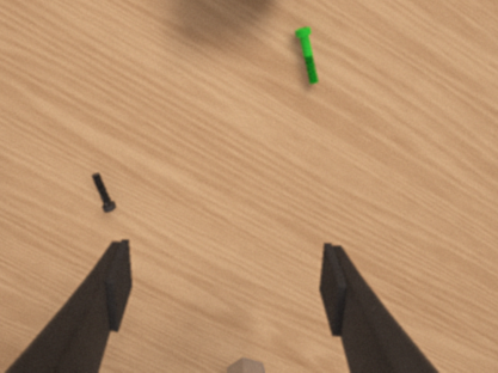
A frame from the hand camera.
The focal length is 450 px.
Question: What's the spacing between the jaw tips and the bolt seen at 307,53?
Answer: 0.089 meters

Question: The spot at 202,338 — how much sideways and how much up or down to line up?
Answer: Left 0.012 meters, down 0.101 meters

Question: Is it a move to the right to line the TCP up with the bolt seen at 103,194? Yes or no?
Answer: No

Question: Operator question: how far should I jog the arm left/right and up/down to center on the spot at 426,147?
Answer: Right 0.084 meters, up 0.007 meters

